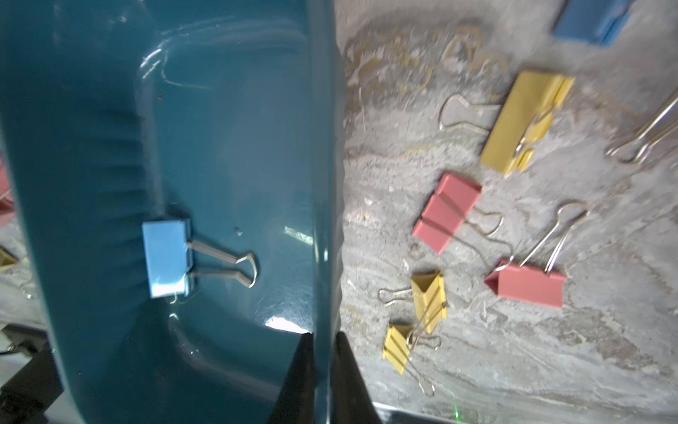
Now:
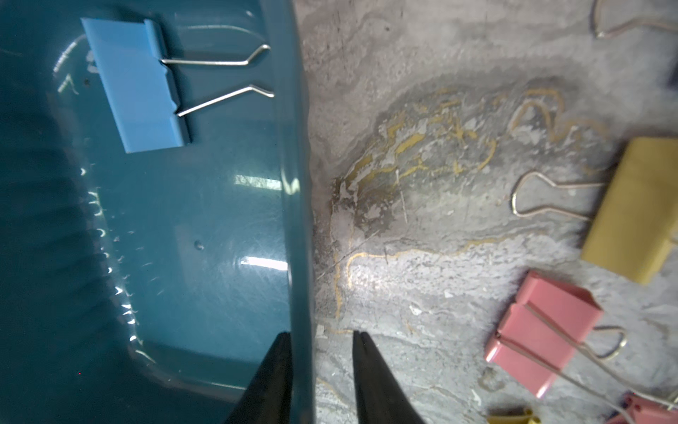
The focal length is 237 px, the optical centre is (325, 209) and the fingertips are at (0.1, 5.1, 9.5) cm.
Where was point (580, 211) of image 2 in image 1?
[484, 127]
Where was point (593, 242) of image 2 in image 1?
[487, 149]
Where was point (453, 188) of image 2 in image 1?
[400, 106]
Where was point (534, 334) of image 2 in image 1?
[444, 215]
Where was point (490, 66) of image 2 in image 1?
[432, 4]
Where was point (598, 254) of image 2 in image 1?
[488, 158]
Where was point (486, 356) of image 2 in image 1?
[413, 233]
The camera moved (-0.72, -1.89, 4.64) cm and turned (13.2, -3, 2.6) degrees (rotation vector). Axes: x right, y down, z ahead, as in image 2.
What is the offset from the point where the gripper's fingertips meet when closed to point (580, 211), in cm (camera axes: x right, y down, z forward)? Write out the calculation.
In image 1: (484, 127)
Lens distortion: small
Corrected for the turn = (484, 127) rotated by (-13.2, 3, -2.6) degrees = (491, 176)
Shift in x = 491 - 580 = -89 px
Pixels from centre = 491 - 325 = 166 px
Depth = (focal length * move right - pixels from centre * move ahead) / shift = (237 * (-0.72) - 166 * 4.64) / (-89) = (-170.64 - 770.24) / (-89) = -940.88 / (-89) = 10.6 cm
Right of the camera = (x - centre x) * depth / focal length = (580 - 325) * 10.6 / 237 = 11.4 cm
Down from the camera = (y - centre y) * depth / focal length = (211 - 209) * 10.6 / 237 = 0.1 cm
From the fingertips = (right, down, depth) - fingertips = (11.4, 0.1, 10.6) - (0.1, 5.1, 9.5) = (11.3, -5.0, 1.1) cm
Between the fingers? no
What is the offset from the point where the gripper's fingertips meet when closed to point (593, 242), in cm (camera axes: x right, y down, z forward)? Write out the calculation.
In image 1: (487, 149)
Lens distortion: small
Corrected for the turn = (487, 149) rotated by (-13.2, 3, -2.6) degrees = (498, 196)
Shift in x = 498 - 593 = -95 px
Pixels from centre = 498 - 325 = 173 px
Depth = (focal length * move right - pixels from centre * move ahead) / shift = (237 * (-0.72) - 173 * 4.64) / (-95) = (-170.64 - 802.72) / (-95) = -973.36 / (-95) = 10.2 cm
Right of the camera = (x - centre x) * depth / focal length = (593 - 325) * 10.2 / 237 = 11.5 cm
Down from the camera = (y - centre y) * depth / focal length = (242 - 209) * 10.2 / 237 = 1.4 cm
From the fingertips = (right, down, depth) - fingertips = (11.5, 1.4, 10.2) - (0.1, 5.1, 9.5) = (11.4, -3.7, 0.7) cm
Between the fingers? no
